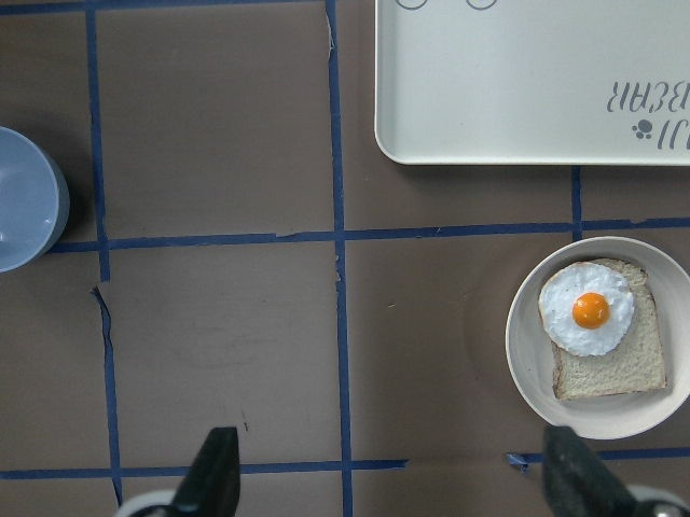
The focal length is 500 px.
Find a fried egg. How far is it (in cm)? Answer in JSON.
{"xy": [585, 301], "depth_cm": 47.7}
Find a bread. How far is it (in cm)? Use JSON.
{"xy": [633, 366], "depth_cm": 49.4}
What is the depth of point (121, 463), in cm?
52.0
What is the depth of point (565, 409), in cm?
50.6
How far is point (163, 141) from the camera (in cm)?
50.4
